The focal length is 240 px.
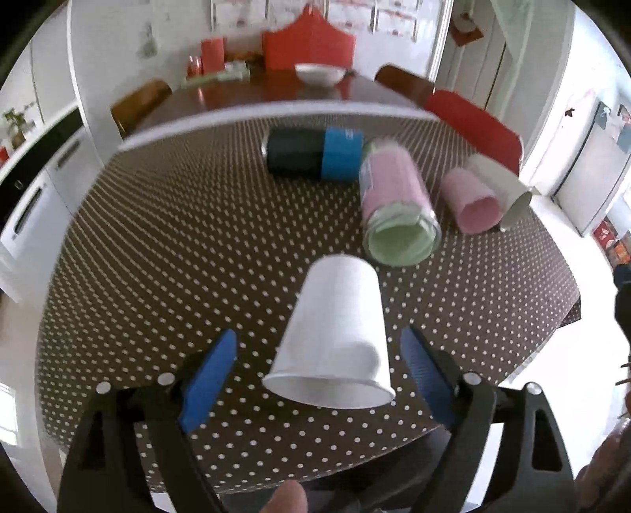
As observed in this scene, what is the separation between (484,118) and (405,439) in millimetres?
815

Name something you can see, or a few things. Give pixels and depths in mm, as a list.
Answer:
- white paper cup [335,336]: 113 mm
- dotted brown tablecloth [178,257]: 213 mm

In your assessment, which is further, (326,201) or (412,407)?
(326,201)

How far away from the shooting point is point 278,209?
259 millimetres

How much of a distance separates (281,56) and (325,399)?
1181 millimetres

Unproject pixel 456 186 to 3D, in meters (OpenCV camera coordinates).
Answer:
(0.170, -0.094, 0.250)

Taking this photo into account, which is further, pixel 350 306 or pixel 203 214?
pixel 203 214

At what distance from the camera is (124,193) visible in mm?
267

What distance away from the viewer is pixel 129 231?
0.739 ft

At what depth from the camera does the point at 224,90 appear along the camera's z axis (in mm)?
582

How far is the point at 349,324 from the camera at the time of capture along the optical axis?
11.9 centimetres

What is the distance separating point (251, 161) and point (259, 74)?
76.8cm

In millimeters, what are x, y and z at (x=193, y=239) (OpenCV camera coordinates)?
(-128, -25, 226)

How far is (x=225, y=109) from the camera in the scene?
1.506 feet

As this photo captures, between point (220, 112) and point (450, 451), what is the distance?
0.617 m

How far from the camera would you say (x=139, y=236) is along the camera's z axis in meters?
0.223

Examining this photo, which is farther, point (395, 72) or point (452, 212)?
point (395, 72)

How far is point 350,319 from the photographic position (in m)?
0.122
